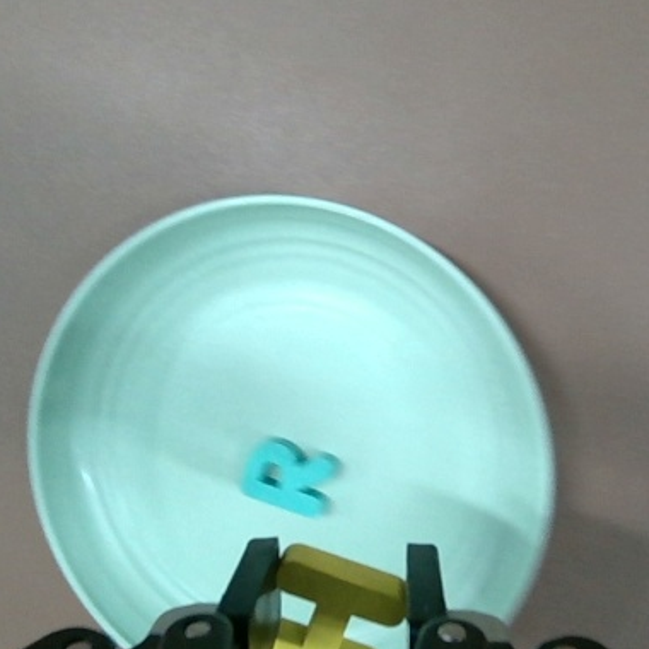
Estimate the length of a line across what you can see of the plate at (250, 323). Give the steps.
Actual size ≈ 19.4 cm
Edge pixels: (29, 433), (540, 396)
Size in pixels = √((540 − 29)² + (433 − 396)²) = 512 px
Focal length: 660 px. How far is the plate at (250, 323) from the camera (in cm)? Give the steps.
Distance = focal length × actual size ÷ size in pixels = 660 × 19.4 ÷ 512 = 25.0 cm
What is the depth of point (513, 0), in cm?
23.5
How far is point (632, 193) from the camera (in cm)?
23.6
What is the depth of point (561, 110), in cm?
23.7
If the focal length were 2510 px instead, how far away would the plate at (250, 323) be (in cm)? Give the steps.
Distance = focal length × actual size ÷ size in pixels = 2510 × 19.4 ÷ 512 = 95.1 cm
